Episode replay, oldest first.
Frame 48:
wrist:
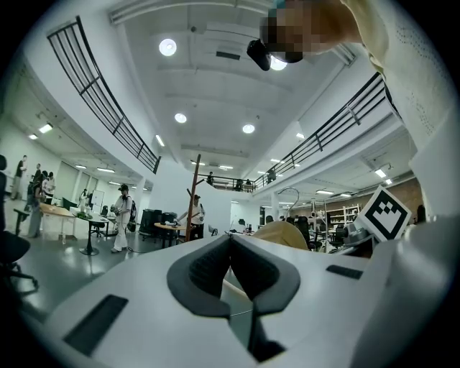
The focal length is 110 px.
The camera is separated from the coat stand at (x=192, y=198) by 0.90 m.
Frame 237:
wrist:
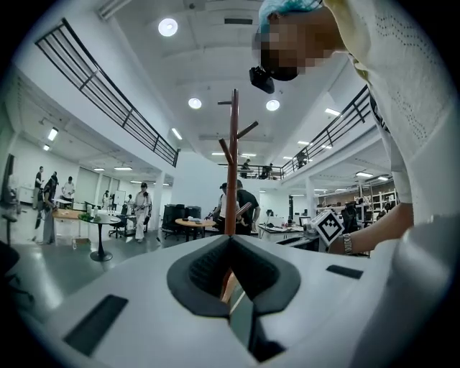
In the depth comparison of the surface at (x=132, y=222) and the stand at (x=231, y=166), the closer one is the stand at (x=231, y=166).
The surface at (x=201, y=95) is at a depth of 4.39 m.
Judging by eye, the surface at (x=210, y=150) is 9.39 m from the camera.
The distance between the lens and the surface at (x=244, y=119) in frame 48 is 5.42 m.
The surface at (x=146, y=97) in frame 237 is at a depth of 2.90 m.
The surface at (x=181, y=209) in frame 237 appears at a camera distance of 3.88 m.
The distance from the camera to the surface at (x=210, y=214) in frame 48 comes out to 5.01 m.
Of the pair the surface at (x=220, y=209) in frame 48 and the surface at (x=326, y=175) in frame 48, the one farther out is the surface at (x=220, y=209) in frame 48.
